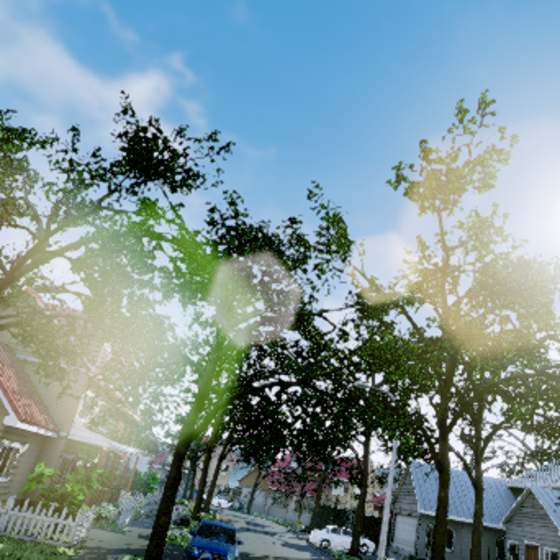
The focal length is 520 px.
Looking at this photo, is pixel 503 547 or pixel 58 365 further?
pixel 503 547

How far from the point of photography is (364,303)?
723 inches

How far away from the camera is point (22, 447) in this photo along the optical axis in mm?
22667

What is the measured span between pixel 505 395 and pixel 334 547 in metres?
22.0

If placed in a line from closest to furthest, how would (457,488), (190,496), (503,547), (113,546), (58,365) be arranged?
(58,365) < (113,546) < (503,547) < (457,488) < (190,496)

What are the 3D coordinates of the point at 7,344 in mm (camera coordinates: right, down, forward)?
(-12495, 3025, 25737)

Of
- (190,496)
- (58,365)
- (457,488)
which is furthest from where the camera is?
(190,496)

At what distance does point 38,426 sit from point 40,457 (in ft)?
10.6

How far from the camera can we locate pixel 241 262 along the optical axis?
13.2 metres

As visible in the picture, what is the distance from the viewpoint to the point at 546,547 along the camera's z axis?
28034mm

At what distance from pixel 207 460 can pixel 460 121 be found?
31.4 m

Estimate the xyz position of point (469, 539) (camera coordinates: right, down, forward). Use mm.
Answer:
(12860, 17439, 34045)

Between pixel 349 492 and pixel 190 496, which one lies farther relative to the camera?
pixel 349 492

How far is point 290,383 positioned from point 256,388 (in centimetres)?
101

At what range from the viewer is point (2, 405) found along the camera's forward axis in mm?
20774

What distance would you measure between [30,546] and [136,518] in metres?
15.8

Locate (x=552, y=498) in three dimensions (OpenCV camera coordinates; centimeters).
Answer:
(1626, 1295, 2954)

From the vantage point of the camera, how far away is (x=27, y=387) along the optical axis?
24.2 meters

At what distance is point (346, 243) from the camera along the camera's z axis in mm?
21082

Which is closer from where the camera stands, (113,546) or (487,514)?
(113,546)

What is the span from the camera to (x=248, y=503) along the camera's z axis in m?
71.0

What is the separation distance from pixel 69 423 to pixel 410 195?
1907 centimetres

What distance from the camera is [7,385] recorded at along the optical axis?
21418mm
